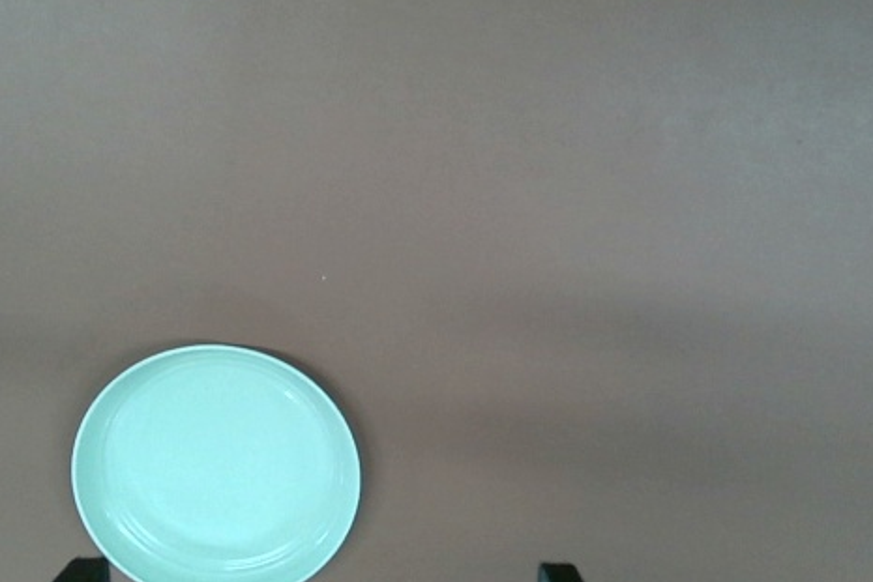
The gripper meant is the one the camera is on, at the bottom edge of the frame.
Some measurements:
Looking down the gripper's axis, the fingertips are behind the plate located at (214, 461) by 35.1 centimetres.
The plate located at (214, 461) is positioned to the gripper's left.
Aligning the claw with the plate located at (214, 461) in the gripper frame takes 10.4 centimetres left and 8.6 centimetres down.
